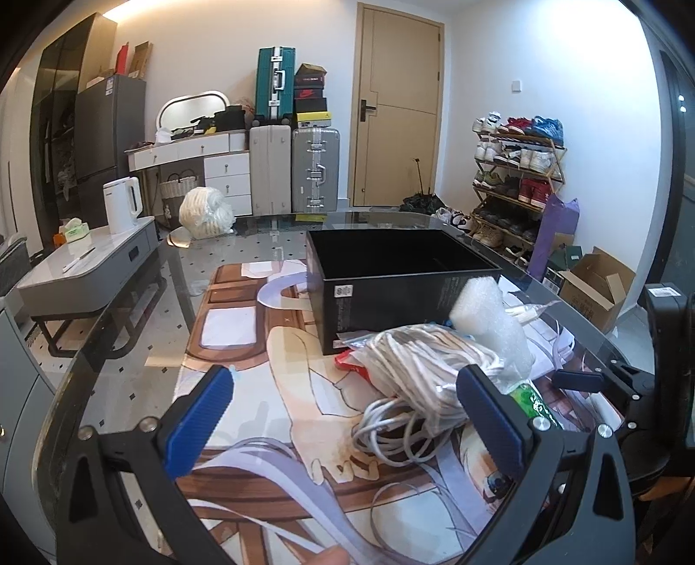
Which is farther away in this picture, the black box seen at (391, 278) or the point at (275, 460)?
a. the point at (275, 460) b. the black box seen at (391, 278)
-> b
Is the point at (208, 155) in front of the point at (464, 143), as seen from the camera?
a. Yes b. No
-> a
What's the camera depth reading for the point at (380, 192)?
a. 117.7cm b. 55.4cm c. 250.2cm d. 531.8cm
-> c
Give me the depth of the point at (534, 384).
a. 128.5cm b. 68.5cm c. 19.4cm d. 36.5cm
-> c
